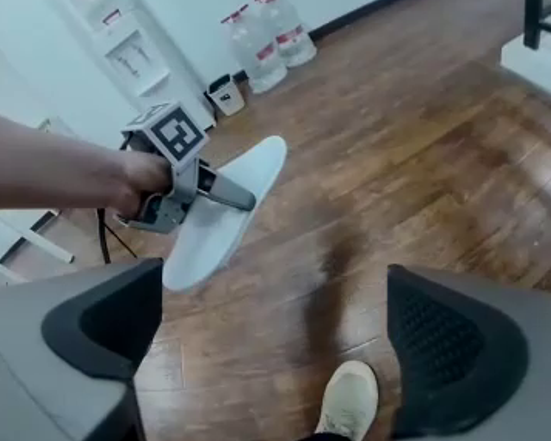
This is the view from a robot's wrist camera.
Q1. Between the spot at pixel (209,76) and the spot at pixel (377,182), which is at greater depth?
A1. the spot at pixel (209,76)

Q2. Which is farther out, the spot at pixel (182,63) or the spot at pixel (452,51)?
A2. the spot at pixel (182,63)

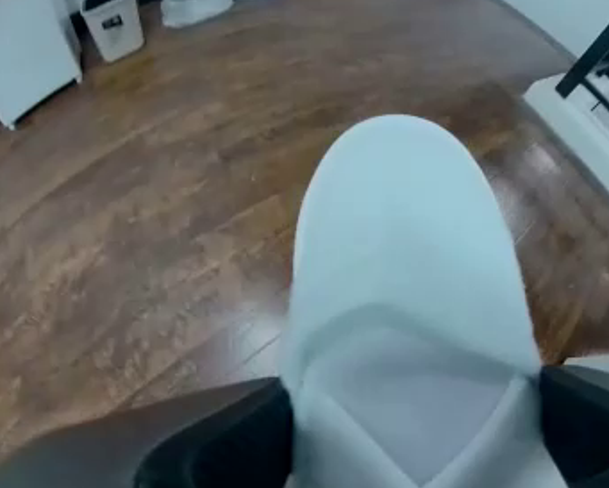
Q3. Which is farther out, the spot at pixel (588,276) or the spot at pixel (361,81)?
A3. the spot at pixel (361,81)

